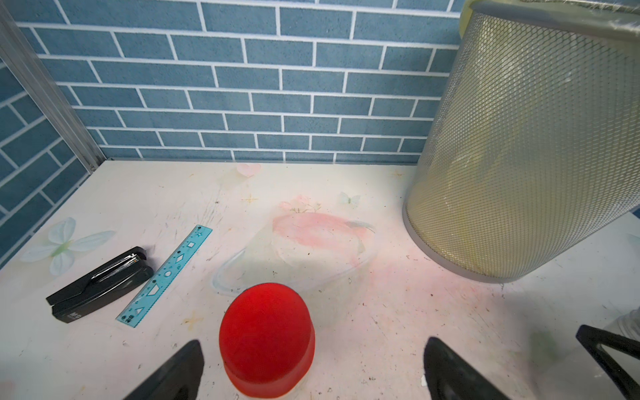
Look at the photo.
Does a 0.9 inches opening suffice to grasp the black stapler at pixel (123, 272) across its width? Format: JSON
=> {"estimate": false}
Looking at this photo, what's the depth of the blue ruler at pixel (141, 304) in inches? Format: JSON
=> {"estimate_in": 11.4}
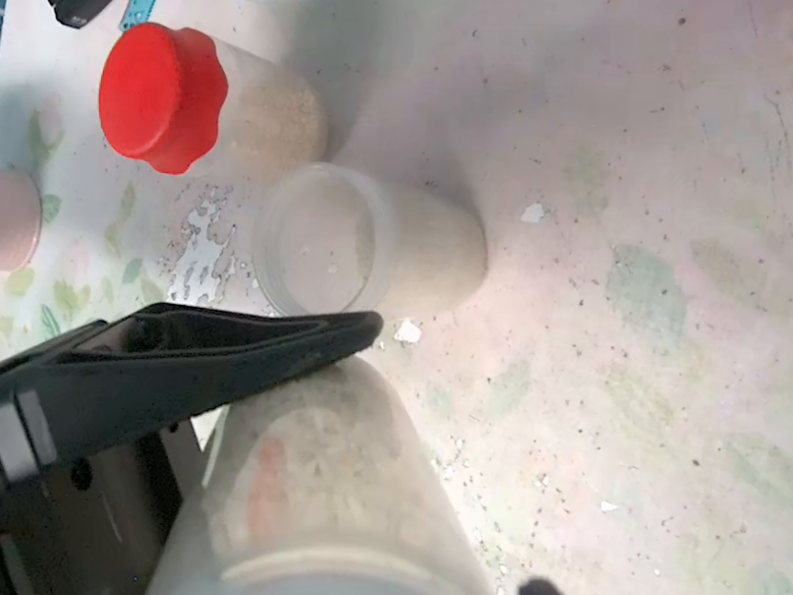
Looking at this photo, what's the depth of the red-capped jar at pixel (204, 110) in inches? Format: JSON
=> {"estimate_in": 13.2}
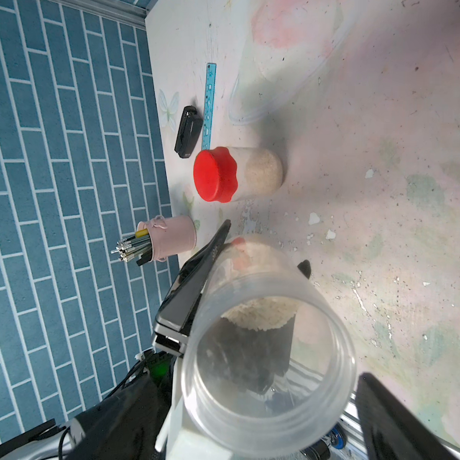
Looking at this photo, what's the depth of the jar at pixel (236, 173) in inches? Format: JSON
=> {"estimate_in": 13.8}
